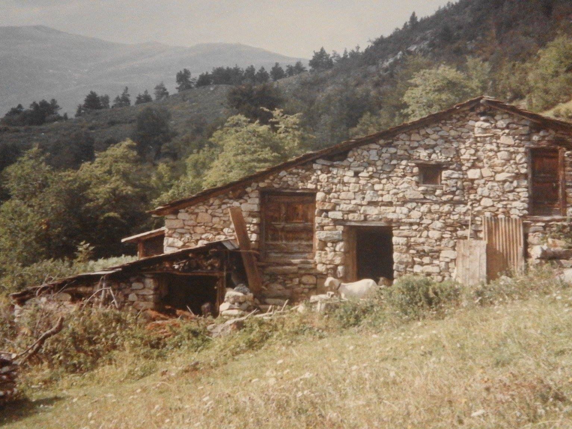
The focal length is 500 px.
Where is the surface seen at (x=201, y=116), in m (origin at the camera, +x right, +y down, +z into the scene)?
(-8.45, -9.75, 49.51)

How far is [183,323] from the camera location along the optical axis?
11.2 meters

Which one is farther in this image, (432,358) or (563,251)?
(563,251)

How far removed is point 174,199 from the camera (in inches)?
962

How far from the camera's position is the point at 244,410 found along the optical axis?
558 cm

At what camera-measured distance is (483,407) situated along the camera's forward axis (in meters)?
4.28

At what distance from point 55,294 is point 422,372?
33.2 feet

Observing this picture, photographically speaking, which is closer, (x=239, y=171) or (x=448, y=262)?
(x=448, y=262)

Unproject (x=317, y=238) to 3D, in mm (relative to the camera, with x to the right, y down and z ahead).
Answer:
(861, 647, 13577)

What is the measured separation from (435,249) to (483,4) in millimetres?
42821

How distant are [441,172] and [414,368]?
857cm

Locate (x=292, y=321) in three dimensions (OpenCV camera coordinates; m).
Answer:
(0.13, 2.30, 10.65)

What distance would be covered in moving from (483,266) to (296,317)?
5.10 m

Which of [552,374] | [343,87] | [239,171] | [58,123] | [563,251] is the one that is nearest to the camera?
[552,374]

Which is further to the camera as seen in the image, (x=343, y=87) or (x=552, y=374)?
(x=343, y=87)

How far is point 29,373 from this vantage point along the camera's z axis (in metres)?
10.1

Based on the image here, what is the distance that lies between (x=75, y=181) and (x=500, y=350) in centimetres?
2430

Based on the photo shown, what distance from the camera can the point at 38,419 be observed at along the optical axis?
756cm

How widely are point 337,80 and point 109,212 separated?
34.1 metres

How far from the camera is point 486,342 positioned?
20.2 ft

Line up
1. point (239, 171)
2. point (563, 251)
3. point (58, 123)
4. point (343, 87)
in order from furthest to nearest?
point (58, 123)
point (343, 87)
point (239, 171)
point (563, 251)

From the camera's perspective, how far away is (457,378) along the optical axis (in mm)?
5088

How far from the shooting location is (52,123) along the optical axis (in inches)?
2203
